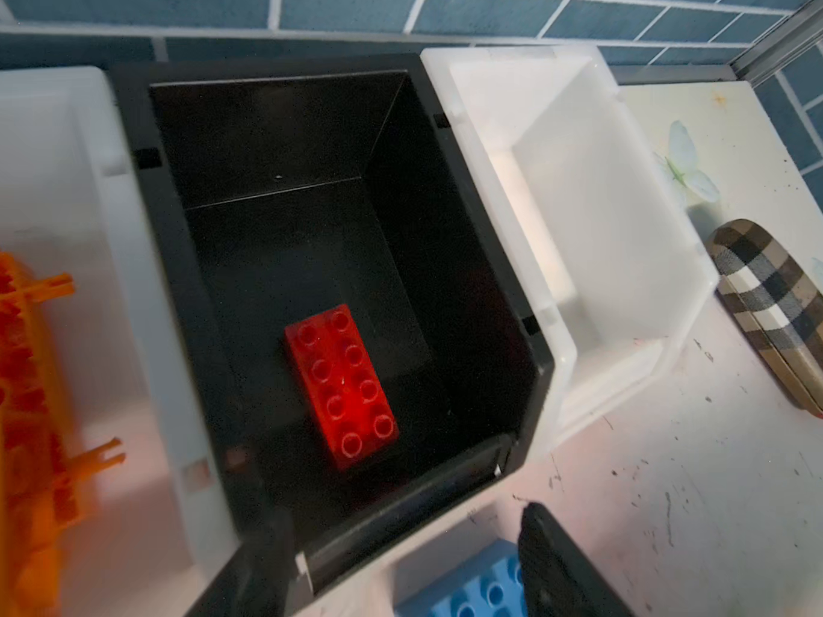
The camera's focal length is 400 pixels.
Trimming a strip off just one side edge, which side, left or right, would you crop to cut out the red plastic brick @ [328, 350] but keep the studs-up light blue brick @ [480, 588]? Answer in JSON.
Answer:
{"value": "left"}
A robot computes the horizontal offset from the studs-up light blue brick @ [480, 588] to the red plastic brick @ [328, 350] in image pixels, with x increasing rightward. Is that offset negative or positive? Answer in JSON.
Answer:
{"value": "negative"}
